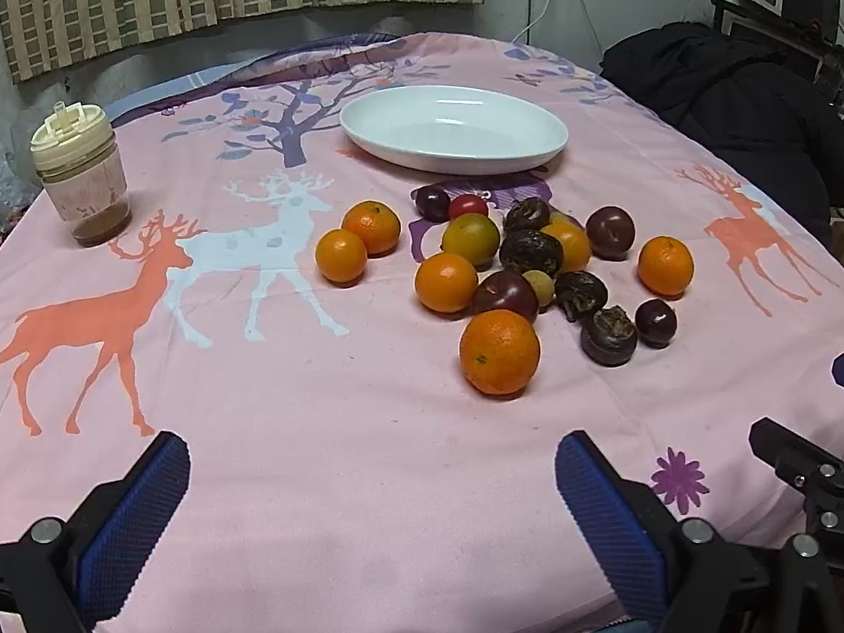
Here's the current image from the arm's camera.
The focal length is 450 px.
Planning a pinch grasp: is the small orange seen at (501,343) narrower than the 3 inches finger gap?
Yep
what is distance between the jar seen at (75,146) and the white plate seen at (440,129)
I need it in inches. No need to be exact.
I get 15 inches.
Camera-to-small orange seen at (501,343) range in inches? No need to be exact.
About 8 inches.
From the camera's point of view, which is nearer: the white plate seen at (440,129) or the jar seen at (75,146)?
The jar is closer to the camera.
